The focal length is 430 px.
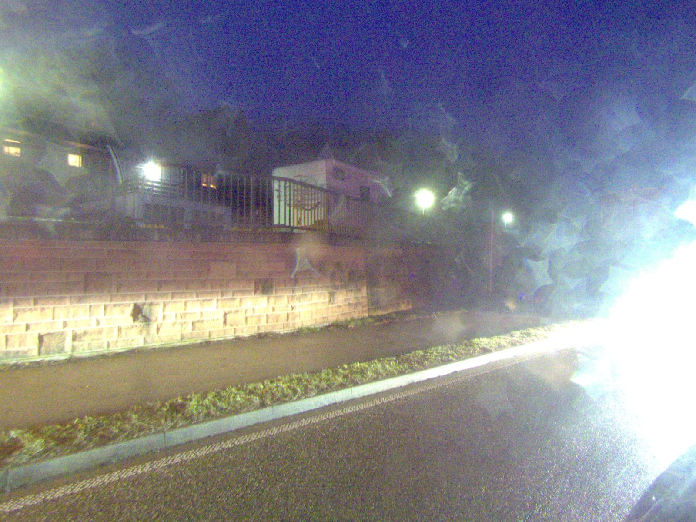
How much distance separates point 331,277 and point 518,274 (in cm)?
2527

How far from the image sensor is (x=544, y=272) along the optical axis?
43.1m

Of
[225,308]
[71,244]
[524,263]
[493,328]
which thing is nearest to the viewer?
[71,244]

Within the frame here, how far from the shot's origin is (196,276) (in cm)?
673

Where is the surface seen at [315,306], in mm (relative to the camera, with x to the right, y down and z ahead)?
(-647, 878, 8566)

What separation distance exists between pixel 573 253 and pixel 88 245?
206ft

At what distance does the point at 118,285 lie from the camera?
6.00 metres

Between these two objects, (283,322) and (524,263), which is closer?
(283,322)

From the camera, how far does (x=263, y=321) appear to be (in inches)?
296

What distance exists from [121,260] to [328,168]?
8.50m

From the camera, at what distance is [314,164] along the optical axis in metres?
13.8

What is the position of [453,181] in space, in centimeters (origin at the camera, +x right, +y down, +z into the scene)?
(1626, -1195, 6754)

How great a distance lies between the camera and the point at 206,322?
6.83 meters

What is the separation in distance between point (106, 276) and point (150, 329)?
969 millimetres

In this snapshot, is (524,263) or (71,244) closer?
(71,244)

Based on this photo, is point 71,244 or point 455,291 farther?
point 455,291

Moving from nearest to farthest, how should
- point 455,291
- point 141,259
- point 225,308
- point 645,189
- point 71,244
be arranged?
point 71,244 → point 141,259 → point 225,308 → point 455,291 → point 645,189

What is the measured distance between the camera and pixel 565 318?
10384mm

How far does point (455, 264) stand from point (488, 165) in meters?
22.0

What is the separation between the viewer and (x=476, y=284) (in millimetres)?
20308

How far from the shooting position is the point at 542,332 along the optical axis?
8023 millimetres

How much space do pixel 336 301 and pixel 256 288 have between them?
2.30 meters

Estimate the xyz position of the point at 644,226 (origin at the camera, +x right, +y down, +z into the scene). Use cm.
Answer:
(1624, -180, 2431)
